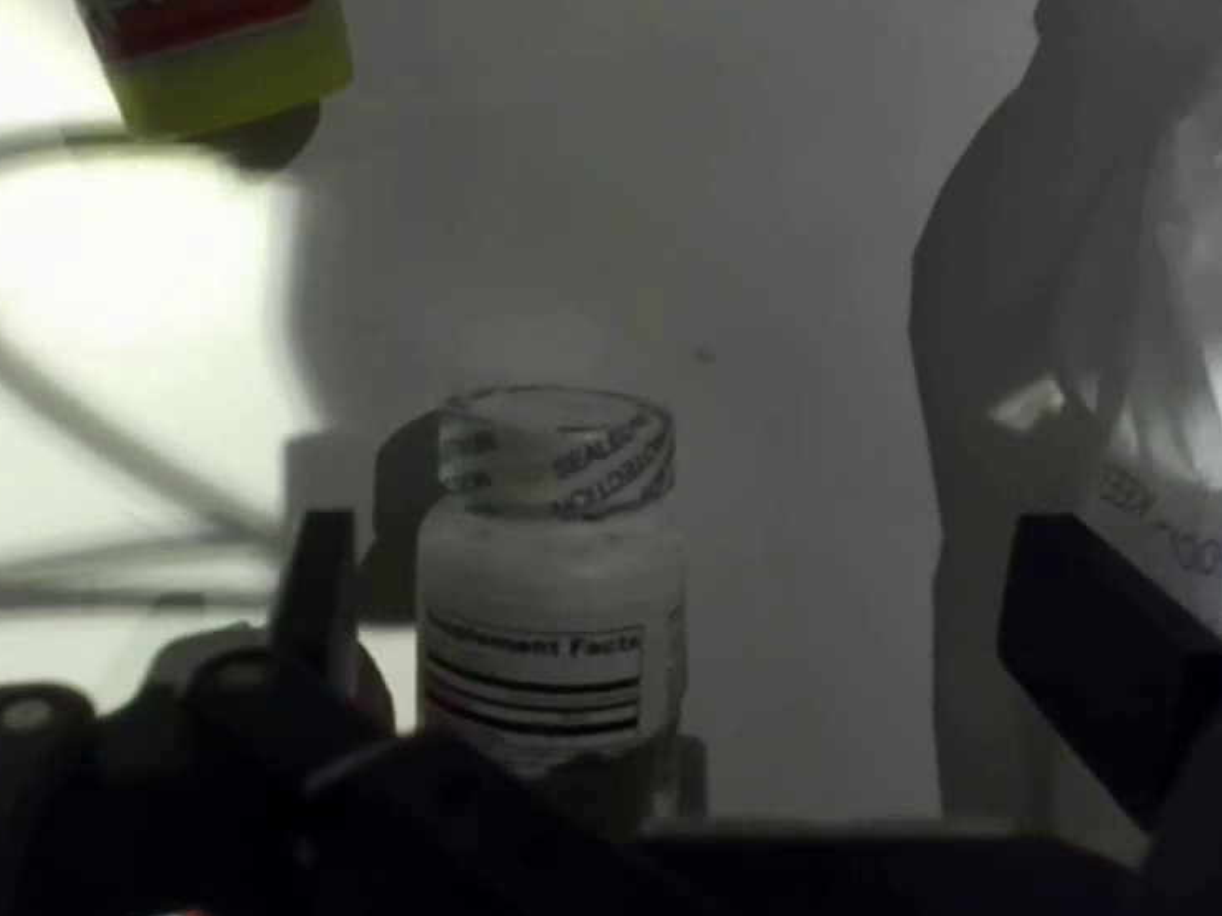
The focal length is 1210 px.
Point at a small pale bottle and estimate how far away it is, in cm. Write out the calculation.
Pixel: (551, 577)
Edges: (415, 608), (685, 608)
Span in the image = 685 − 415 = 270 px
True span ≈ 4.3 cm
Depth = focal length × true span ÷ span in the image = 1210 × 4.3 ÷ 270 = 19.3 cm
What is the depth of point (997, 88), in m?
0.224
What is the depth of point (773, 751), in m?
0.250
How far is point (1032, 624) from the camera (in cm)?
15.2
